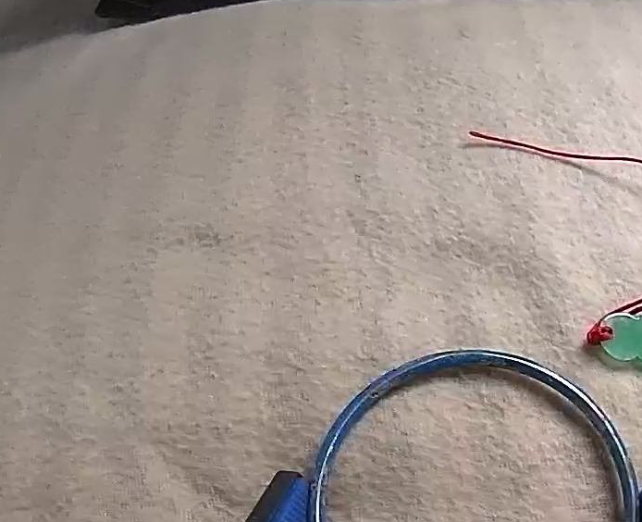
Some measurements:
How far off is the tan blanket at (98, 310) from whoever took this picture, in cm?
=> 15.0 centimetres
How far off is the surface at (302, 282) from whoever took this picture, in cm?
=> 14.5 centimetres
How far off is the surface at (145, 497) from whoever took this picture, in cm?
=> 11.9 centimetres
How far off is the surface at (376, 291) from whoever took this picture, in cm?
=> 14.1 centimetres
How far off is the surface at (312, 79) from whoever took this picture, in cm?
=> 19.3 centimetres
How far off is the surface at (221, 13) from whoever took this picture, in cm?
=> 23.0 centimetres
